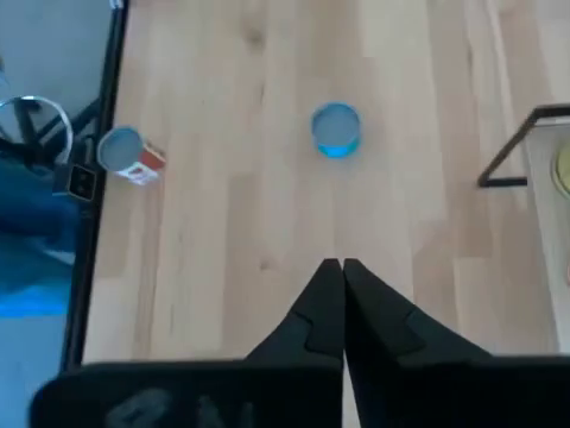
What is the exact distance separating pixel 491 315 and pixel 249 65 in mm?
465

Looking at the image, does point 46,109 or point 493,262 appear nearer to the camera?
point 493,262

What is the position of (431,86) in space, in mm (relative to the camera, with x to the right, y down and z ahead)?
(198, -172, 505)

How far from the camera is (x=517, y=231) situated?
43.8 cm

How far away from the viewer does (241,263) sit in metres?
0.501

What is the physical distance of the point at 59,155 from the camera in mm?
1494

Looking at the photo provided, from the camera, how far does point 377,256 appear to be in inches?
18.37

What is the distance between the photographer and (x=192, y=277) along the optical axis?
510mm

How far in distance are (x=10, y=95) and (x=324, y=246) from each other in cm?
161.7

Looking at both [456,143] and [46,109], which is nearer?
[456,143]

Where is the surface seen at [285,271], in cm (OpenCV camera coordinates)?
(0.2, 7.2, 48.6)

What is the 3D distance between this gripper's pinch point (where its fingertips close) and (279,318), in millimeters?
382

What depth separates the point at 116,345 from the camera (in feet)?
1.673

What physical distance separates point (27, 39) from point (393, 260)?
6.740 feet

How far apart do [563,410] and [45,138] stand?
175.2cm

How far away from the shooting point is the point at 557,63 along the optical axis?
476 millimetres

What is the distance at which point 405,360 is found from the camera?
0.194ft

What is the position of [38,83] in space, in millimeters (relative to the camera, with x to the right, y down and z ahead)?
(-1062, -562, 1716)

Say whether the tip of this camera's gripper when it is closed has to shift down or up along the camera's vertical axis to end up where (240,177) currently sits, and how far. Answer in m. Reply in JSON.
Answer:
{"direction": "up", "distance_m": 0.068}

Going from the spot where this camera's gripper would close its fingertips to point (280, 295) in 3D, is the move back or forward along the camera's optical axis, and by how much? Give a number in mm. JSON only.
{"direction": "forward", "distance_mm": 372}

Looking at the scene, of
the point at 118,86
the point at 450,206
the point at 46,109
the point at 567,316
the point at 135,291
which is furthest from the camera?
the point at 46,109

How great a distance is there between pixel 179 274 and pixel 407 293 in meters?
0.291

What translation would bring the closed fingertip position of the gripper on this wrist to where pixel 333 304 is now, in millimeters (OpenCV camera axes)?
(-8, -1, -34)

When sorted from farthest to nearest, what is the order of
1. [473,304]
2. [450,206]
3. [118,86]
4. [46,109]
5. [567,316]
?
[46,109]
[118,86]
[450,206]
[473,304]
[567,316]

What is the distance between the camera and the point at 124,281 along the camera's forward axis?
53.0cm

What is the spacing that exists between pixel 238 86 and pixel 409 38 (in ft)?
0.830

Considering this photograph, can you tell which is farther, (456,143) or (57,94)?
(57,94)
